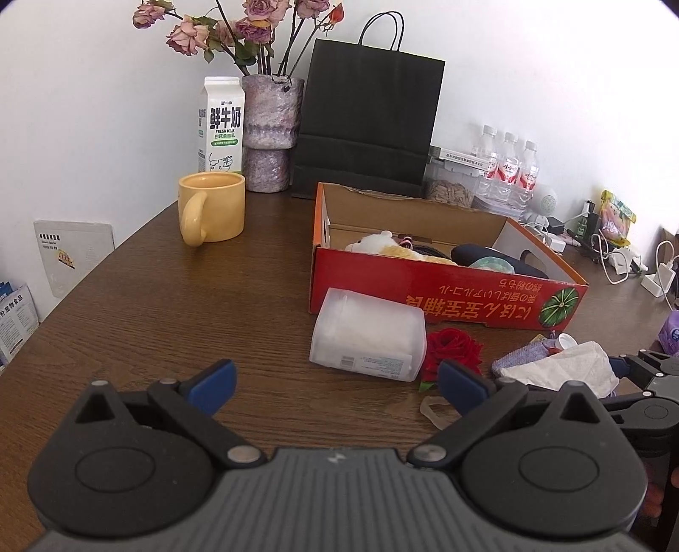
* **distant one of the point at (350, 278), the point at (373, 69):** The point at (373, 69)
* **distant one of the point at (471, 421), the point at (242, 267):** The point at (242, 267)
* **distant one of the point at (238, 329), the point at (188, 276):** The point at (188, 276)
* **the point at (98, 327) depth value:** 23 cm
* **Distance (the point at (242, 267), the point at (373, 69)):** 44 cm
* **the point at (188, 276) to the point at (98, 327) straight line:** 12 cm
